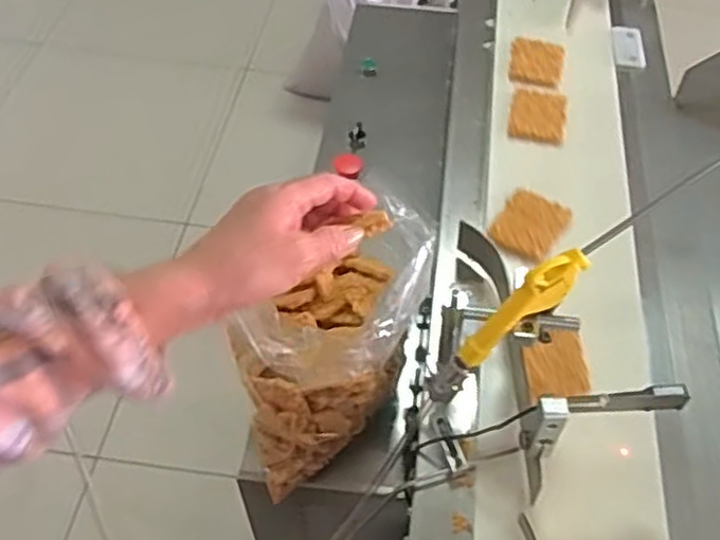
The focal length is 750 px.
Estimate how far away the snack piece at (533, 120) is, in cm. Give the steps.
Edges: (508, 117), (567, 117)
Real size ≈ 7.4 cm
Size in the image = 567 − 508 = 59 px
Depth = focal length × real size / size in the image = 750 × 7.4 / 59 = 94.1 cm
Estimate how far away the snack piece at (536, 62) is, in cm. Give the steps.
Edges: (509, 58), (563, 67)
Real size ≈ 7.4 cm
Size in the image = √((563 − 509)² + (67 − 58)²) = 55 px
Depth = focal length × real size / size in the image = 750 × 7.4 / 55 = 100.9 cm
